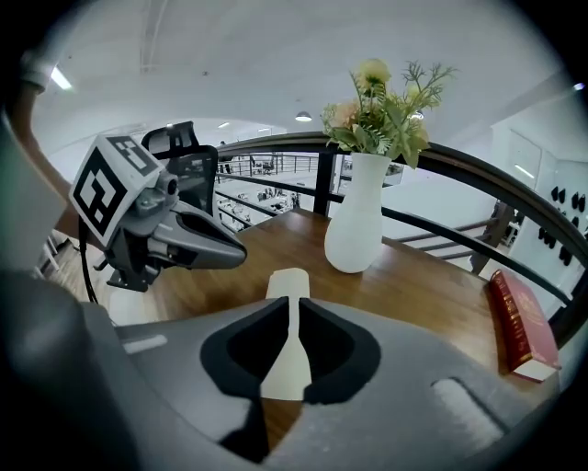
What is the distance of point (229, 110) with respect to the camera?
3.10m

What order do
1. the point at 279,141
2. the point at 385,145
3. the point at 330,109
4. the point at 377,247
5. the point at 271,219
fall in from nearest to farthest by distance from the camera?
the point at 385,145 < the point at 330,109 < the point at 377,247 < the point at 271,219 < the point at 279,141

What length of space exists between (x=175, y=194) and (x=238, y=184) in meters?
4.07

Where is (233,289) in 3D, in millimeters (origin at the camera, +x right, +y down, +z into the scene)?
(-99, 95, 209)

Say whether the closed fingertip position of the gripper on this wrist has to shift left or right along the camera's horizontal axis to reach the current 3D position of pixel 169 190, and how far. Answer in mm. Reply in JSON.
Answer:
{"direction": "left", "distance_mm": 131}

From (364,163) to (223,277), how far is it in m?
0.29

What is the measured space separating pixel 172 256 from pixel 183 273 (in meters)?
0.16

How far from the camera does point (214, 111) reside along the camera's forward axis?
294.4 centimetres

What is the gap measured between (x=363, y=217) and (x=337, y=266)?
0.329 ft

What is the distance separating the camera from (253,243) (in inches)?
12.81

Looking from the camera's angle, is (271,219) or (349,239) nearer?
(349,239)

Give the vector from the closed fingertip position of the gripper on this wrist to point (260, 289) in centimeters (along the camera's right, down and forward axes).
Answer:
(-4.8, 4.2, 10.8)

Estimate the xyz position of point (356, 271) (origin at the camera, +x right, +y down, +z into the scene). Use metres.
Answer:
(0.111, 0.072, 0.232)

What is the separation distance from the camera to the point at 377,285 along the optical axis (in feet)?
0.72

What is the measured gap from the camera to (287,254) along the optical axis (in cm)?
29.3

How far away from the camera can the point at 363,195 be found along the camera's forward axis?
0.19 metres

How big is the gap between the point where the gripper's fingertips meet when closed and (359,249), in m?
0.15

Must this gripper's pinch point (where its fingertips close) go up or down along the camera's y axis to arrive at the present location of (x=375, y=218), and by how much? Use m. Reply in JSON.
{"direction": "up", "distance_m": 0.073}

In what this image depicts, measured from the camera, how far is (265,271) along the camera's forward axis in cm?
24.8

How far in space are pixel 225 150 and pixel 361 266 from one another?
3.531ft

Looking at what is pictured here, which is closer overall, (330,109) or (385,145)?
(385,145)

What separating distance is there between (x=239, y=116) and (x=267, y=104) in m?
0.94

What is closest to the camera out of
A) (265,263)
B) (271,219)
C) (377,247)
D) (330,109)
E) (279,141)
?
(330,109)

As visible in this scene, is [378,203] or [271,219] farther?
[271,219]

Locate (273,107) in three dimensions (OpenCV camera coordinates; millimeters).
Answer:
(-643, -3893, 3473)

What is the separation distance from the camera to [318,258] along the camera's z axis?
28.6 cm

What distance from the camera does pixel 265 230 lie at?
0.38 m
